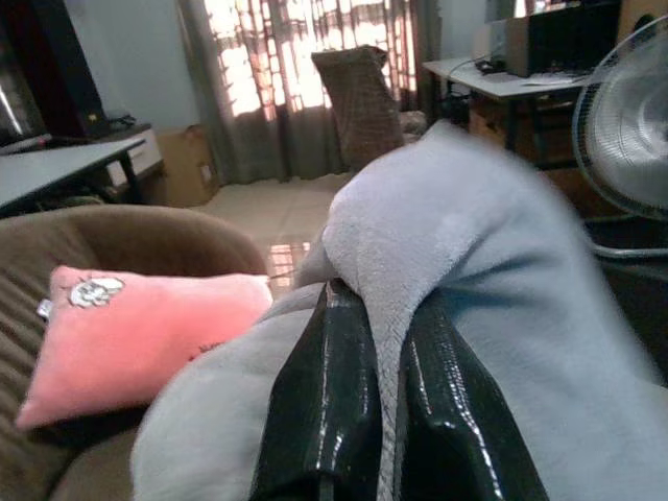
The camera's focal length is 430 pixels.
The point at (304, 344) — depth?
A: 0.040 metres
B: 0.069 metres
B: 0.069 metres
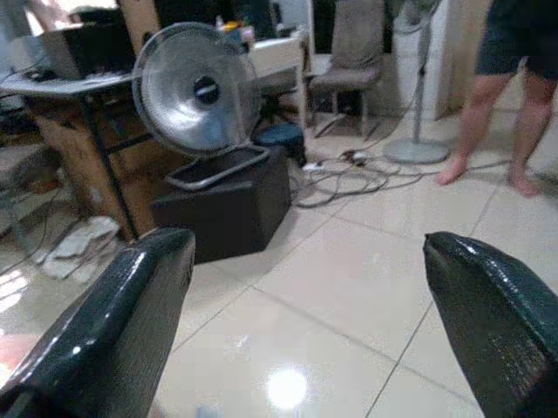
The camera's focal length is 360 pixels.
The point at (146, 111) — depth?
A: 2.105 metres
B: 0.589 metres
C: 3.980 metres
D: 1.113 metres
D: 1.113 metres
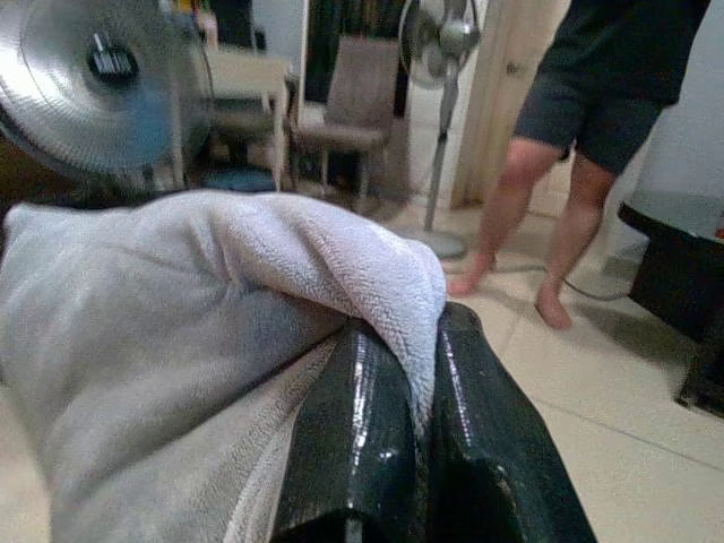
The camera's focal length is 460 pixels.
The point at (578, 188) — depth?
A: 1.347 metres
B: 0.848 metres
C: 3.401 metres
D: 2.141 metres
A: 1.347 metres
